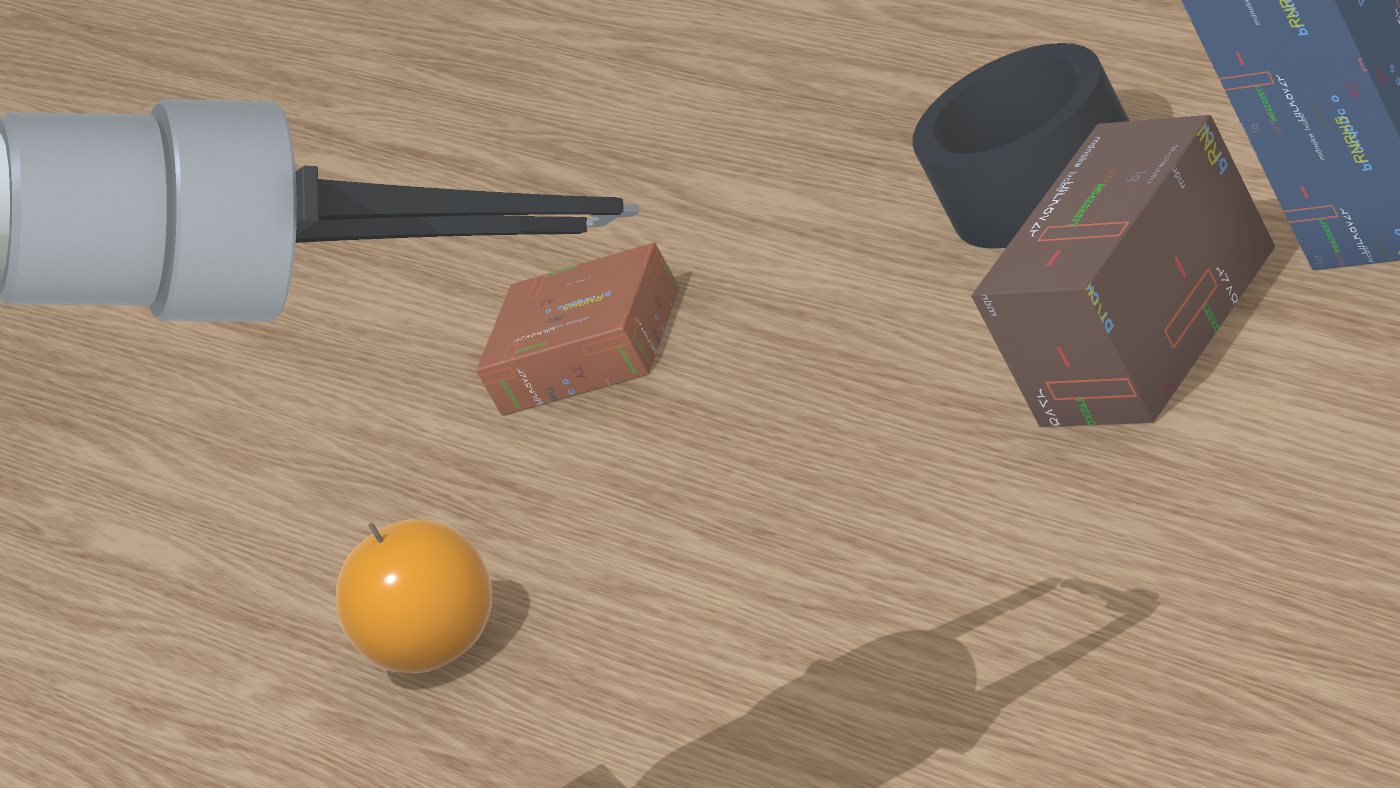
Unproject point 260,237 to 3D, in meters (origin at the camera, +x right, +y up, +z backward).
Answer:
(-0.166, 0.059, -2.130)

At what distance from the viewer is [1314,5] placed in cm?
240.0

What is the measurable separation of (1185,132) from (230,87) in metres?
0.859

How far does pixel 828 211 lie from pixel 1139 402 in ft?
1.116

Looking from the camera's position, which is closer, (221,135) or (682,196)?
(221,135)

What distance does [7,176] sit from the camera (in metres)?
2.119

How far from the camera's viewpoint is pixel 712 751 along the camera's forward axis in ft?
7.880

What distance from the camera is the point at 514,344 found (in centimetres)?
272.1

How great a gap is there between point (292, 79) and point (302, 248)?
210mm

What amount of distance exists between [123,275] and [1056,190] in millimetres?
530

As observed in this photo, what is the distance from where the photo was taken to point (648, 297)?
2.720 m

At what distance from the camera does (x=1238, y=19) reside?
2.423 meters

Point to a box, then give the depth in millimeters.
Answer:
[1124, 272], 2442 millimeters

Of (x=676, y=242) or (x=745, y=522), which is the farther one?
(x=676, y=242)

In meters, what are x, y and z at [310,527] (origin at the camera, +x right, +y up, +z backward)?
(-0.189, -0.065, -2.729)

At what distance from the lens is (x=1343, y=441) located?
2376 millimetres

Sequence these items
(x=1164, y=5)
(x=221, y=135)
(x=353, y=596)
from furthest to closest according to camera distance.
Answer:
(x=1164, y=5) → (x=353, y=596) → (x=221, y=135)

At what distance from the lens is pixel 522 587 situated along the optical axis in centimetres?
258.9
